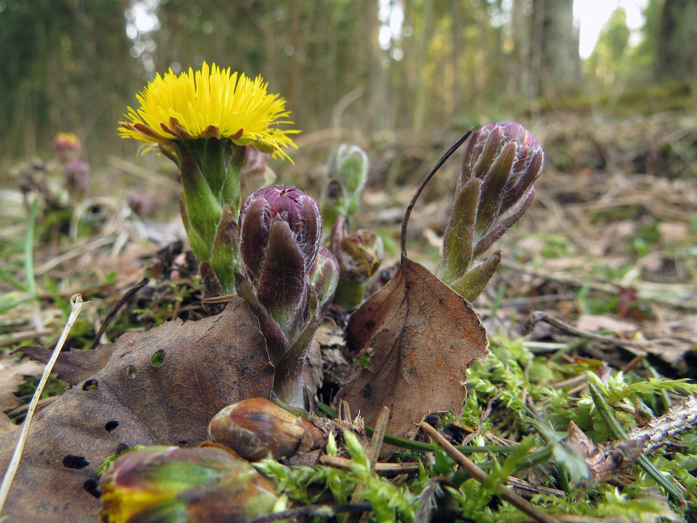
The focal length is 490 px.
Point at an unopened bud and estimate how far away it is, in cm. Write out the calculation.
Location: (488, 202)
Edges: (456, 290), (517, 124)
Apparent size = sqrt((517 - 456)^2 + (290 - 124)^2) = 177 px
Real size: about 3.0 cm
Distance = focal length * real size / apparent size = 490 * 3.0 / 177 = 8.3 cm
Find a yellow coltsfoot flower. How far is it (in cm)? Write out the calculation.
Location: (210, 153)
Edges: (204, 63), (221, 293)
Apparent size = sqrt((221 - 204)^2 + (293 - 63)^2) = 231 px
Real size: about 3.7 cm
Distance = focal length * real size / apparent size = 490 * 3.7 / 231 = 7.8 cm
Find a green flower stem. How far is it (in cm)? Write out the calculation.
Location: (212, 202)
Edges: (204, 138), (226, 293)
Apparent size = sqrt((226 - 204)^2 + (293 - 138)^2) = 157 px
Real size: about 2.6 cm
Distance = focal length * real size / apparent size = 490 * 2.6 / 157 = 8.1 cm
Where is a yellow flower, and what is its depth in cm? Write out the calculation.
Location: (209, 111)
Edges: (128, 108), (288, 114)
Apparent size = sqrt((288 - 128)^2 + (114 - 108)^2) = 160 px
Real size: about 2.5 cm
Distance = focal length * real size / apparent size = 490 * 2.5 / 160 = 7.7 cm
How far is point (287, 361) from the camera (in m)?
0.075
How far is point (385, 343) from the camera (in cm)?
8.5
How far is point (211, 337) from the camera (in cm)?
7.3
